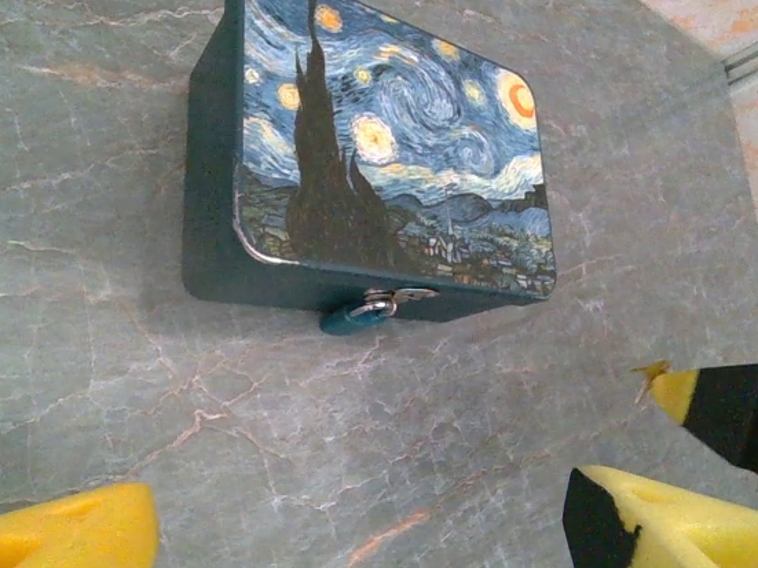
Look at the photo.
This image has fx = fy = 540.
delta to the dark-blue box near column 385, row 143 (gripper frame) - 0.01 m right, then 0.03 m up, then 0.17 m forward
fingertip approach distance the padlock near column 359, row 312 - 0.16 m
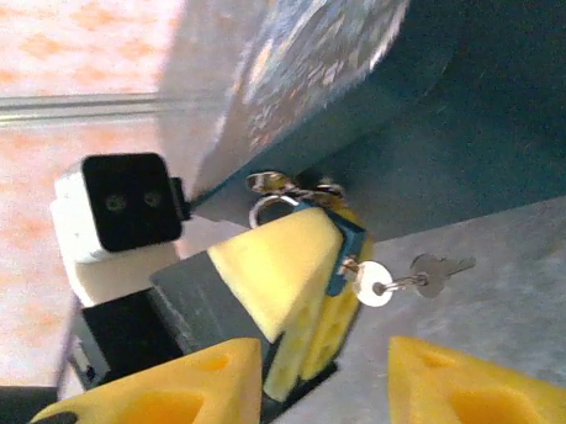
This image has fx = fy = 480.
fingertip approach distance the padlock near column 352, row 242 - 0.06 m
